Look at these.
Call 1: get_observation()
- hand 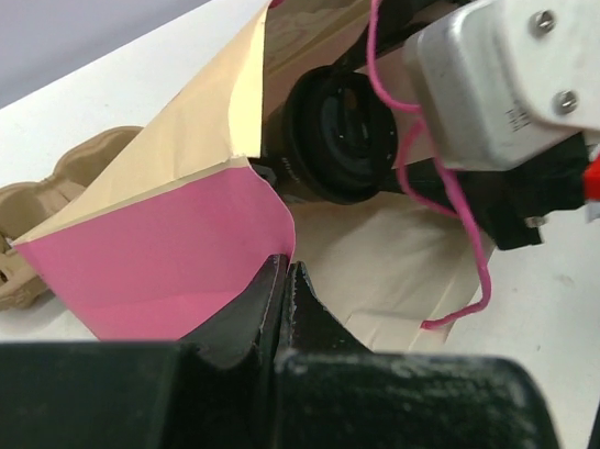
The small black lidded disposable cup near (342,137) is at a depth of 26.6 cm.
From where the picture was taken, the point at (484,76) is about 10.3 cm away.
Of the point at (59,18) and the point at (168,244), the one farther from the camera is the point at (59,18).
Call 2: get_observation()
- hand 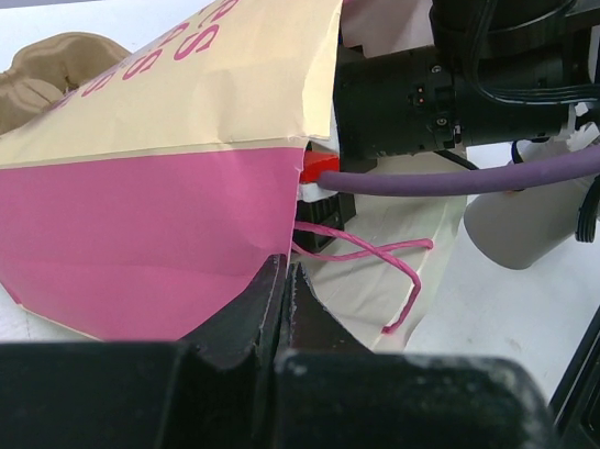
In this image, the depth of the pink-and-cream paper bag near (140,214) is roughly 17.7 cm.
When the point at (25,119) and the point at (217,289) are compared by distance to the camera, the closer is the point at (217,289).
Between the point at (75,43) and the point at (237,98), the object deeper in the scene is the point at (75,43).
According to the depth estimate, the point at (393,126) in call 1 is 28.5 cm from the camera.
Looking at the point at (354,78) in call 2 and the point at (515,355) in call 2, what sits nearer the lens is the point at (354,78) in call 2.
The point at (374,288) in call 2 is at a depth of 23.7 cm.
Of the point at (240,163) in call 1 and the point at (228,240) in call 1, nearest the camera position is the point at (240,163) in call 1.
